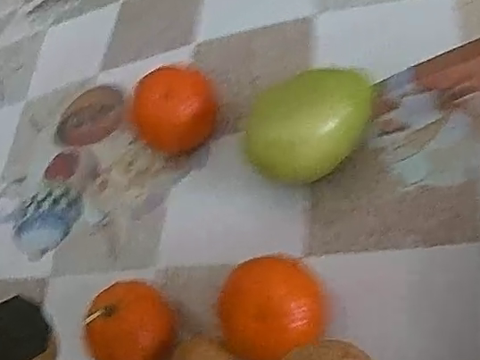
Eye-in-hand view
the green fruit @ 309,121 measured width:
4.4 centimeters
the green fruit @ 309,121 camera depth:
19.0 centimeters
